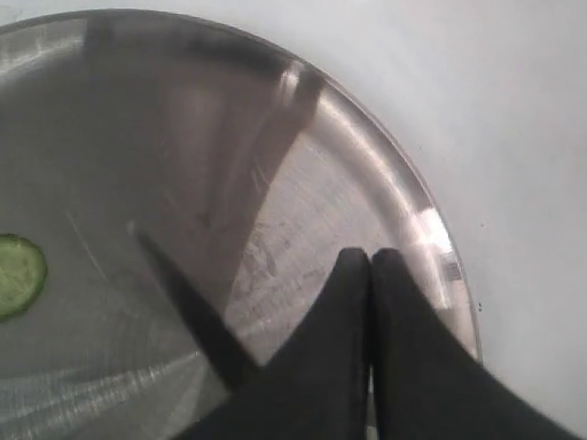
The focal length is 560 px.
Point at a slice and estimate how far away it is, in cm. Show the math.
Location: (15, 276)
Edge pixels: (22, 237), (22, 312)
Size in pixels = 312 - 237 = 75 px
Real size ≈ 2.3 cm
Depth = focal length * real size / size in pixels = 560 * 2.3 / 75 = 17.2 cm
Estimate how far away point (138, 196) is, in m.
0.209
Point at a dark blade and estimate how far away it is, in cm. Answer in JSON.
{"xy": [187, 308], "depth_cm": 20.6}
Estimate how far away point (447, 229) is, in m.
0.307
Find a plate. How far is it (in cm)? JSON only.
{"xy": [343, 154], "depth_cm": 27.1}
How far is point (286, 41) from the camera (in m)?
0.285
